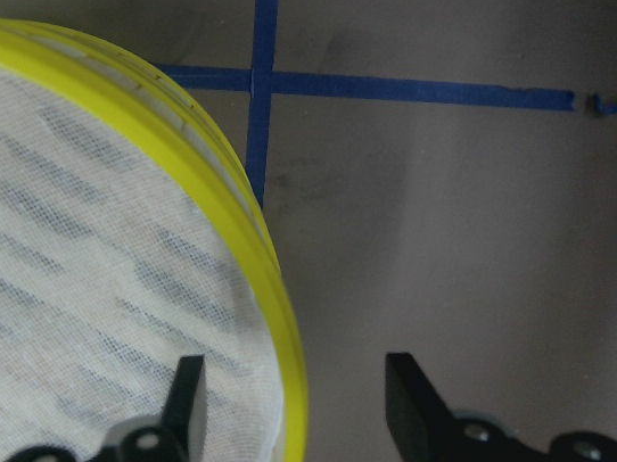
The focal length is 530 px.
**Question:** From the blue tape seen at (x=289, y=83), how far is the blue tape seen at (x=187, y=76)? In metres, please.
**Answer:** It's about 0.047m.

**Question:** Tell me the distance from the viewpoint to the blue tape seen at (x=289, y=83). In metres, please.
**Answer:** It's roughly 0.244m from the lens.

